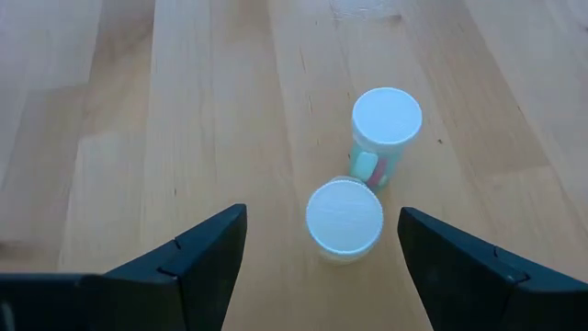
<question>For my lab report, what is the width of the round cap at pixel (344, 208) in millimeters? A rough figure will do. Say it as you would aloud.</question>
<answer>twenty-seven millimetres</answer>
